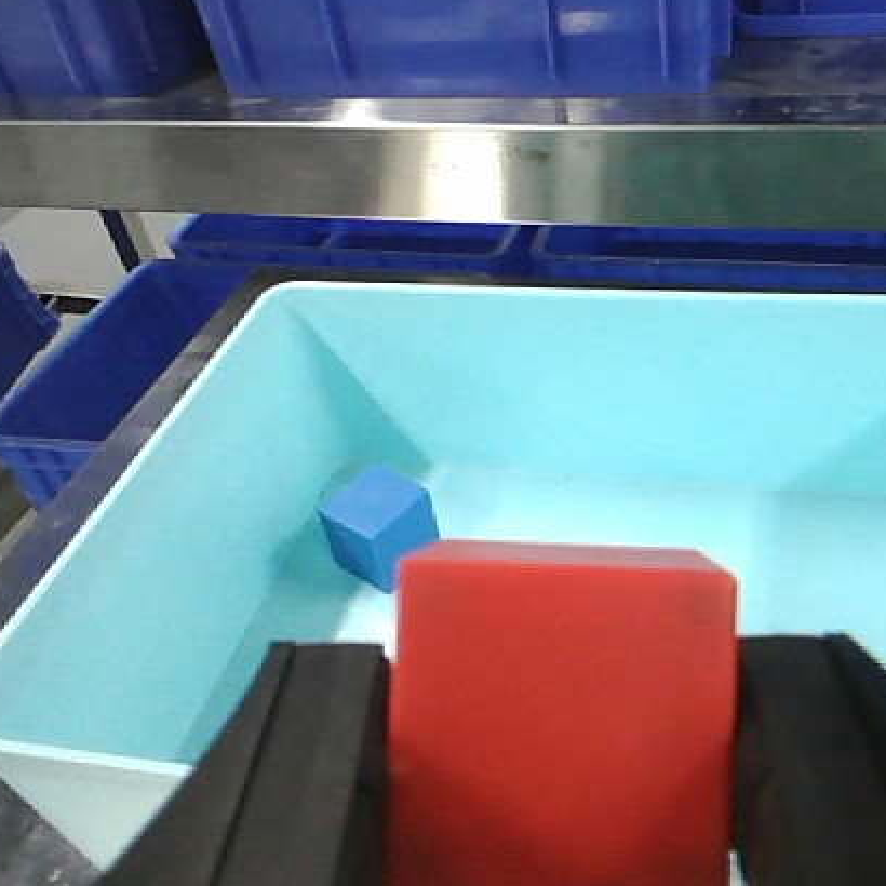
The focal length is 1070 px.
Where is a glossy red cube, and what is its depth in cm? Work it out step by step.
Pixel: (569, 727)
Edges: (389, 720), (733, 736)
Apparent size = √((733 − 389)² + (736 − 720)²) = 344 px
True size ≈ 3.3 cm
Distance from the camera = focal length × true size ÷ apparent size = 1070 × 3.3 ÷ 344 = 10.3 cm
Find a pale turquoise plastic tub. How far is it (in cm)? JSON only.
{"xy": [126, 588], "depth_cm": 36.1}
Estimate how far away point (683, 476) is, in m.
0.473
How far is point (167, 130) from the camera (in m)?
0.622
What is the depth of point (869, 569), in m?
0.426
